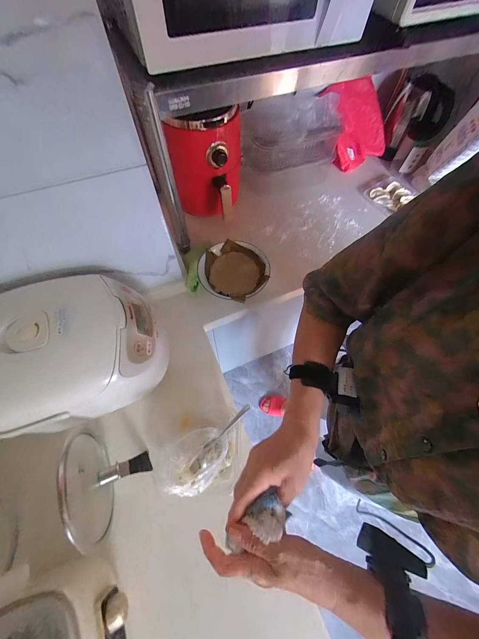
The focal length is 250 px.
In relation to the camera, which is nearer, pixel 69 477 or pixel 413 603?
pixel 413 603

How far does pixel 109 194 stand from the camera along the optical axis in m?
0.43

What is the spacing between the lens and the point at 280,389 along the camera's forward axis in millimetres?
1462

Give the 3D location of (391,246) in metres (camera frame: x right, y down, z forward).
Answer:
(0.160, -0.077, 0.263)

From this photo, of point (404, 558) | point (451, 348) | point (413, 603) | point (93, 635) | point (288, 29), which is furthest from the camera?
point (288, 29)

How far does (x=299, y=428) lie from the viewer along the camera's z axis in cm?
33.3

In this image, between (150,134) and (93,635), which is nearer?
(93,635)

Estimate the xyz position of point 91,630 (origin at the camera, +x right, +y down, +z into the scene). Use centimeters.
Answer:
(-20.4, 43.0, 34.5)

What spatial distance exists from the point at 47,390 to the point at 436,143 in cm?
130.4

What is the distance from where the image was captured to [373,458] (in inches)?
13.23

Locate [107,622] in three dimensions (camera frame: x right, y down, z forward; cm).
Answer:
(-19.0, 43.5, 35.8)

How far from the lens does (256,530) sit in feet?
0.96

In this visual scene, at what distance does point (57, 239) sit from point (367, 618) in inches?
26.77

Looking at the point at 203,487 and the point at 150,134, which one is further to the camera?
the point at 150,134

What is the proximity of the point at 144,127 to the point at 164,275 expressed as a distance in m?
0.31

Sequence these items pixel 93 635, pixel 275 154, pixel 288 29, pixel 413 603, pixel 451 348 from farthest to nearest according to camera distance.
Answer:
pixel 275 154, pixel 288 29, pixel 93 635, pixel 413 603, pixel 451 348

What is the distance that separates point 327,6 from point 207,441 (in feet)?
2.66

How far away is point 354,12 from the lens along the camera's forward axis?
0.47 metres

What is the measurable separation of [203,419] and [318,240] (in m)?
0.63

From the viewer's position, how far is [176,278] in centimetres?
68.1

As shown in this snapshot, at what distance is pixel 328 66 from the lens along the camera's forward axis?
19.27 inches

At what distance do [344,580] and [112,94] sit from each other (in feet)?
2.06

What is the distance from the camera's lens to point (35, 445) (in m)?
0.56
